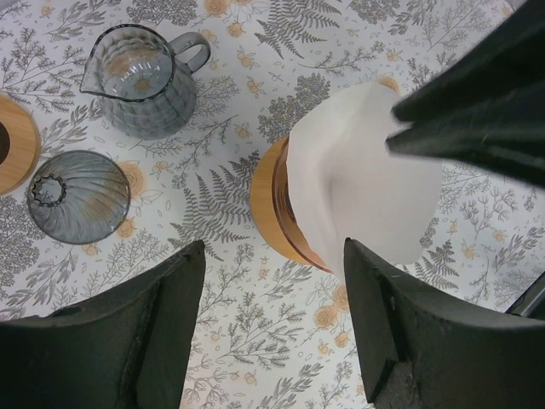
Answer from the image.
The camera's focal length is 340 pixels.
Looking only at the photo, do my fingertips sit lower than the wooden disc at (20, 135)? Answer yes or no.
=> Yes.
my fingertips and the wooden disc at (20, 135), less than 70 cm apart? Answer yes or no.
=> Yes.
